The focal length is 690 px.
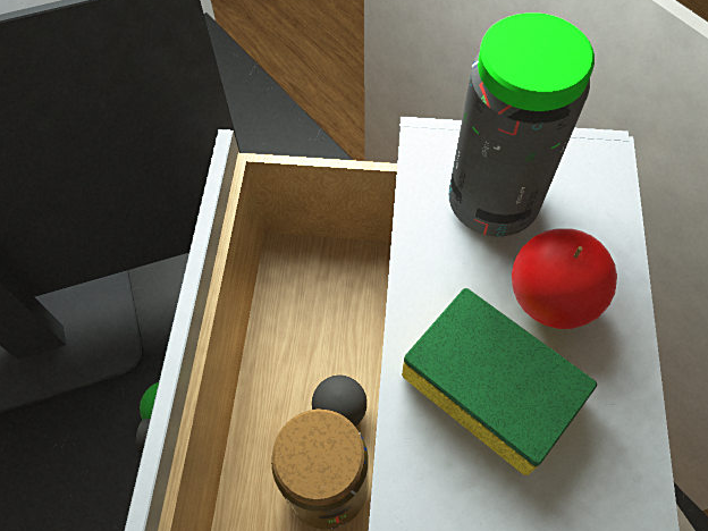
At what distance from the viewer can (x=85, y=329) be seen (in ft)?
2.642

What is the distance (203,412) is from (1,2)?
2.074 ft

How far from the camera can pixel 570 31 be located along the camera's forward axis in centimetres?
37.7

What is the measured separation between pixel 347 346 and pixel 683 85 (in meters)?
0.540

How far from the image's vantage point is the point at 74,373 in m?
0.780

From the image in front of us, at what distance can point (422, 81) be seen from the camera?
1.310 m

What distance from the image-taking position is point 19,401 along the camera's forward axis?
76.7cm

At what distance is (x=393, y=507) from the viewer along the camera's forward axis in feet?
1.331

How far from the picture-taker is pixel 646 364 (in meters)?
0.443

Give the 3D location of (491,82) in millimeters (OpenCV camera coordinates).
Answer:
(74, -98, 368)

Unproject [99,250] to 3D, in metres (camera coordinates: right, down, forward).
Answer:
(-0.259, -0.016, 0.704)

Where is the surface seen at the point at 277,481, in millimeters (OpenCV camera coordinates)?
(-51, 145, 466)

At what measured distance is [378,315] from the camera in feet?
2.072

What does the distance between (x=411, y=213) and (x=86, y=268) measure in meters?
0.395

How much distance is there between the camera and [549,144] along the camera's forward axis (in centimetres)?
39.3

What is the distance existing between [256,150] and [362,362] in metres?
0.426

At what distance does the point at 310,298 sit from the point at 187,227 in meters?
0.170
